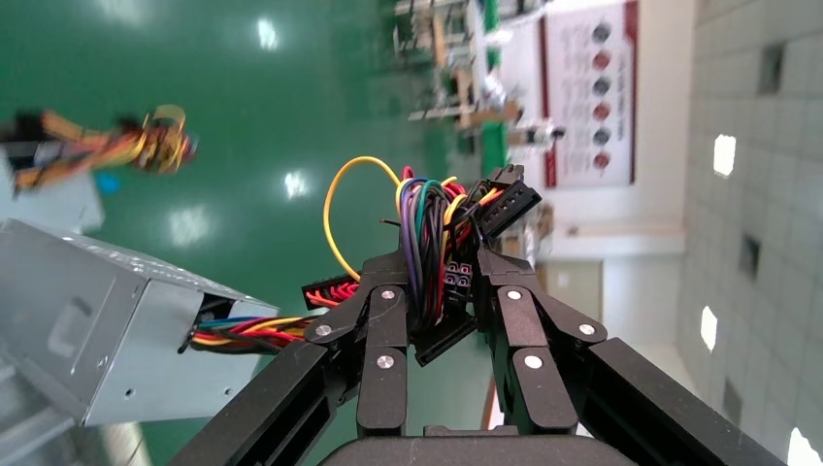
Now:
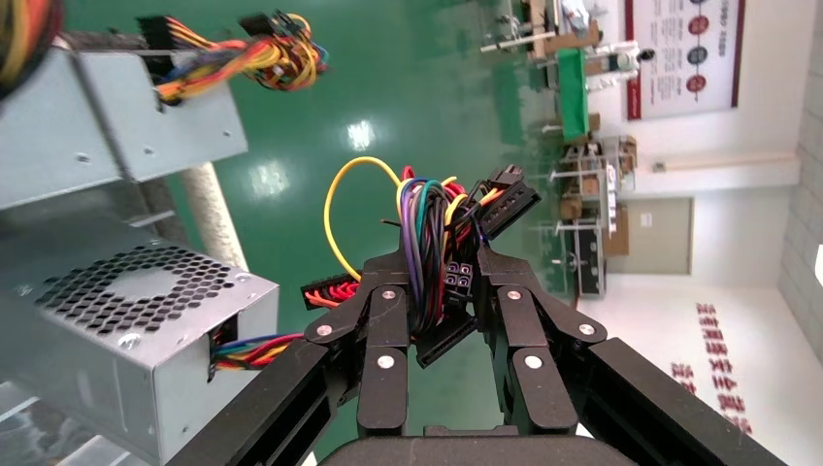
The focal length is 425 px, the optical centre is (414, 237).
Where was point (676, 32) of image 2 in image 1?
[583, 117]
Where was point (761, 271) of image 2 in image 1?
[661, 330]
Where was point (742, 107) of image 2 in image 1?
[639, 183]
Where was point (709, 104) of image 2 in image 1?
[613, 179]
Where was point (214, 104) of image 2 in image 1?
[75, 186]
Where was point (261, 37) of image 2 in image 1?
[128, 132]
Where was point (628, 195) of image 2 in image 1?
[546, 257]
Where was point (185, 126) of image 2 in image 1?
[42, 205]
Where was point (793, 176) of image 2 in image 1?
[681, 245]
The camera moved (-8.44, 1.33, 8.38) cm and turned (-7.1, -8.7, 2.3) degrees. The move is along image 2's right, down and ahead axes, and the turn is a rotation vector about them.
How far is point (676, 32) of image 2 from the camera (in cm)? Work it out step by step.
Same point in image 1: (583, 117)
Lens distortion: small
With the camera's turn undone = (583, 117) rotated by (7.1, 8.7, -2.3) degrees = (667, 36)
Shift in x = 667 - 676 = -9 px, too small to triangulate
Depth ≈ 596.3 cm
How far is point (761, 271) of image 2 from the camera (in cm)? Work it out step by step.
Same point in image 1: (661, 330)
Lens distortion: small
With the camera's turn undone = (661, 330) rotated by (7.1, 8.7, -2.3) degrees = (753, 271)
Shift in x = 753 - 761 = -8 px, too small to triangulate
Depth ≈ 698.4 cm
